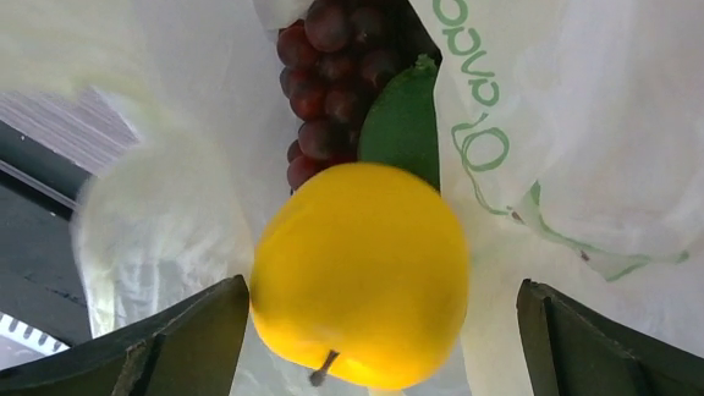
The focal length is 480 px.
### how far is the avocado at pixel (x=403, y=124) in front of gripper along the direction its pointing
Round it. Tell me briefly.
Around 3 inches to go.

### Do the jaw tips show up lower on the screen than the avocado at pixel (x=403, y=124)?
Yes.

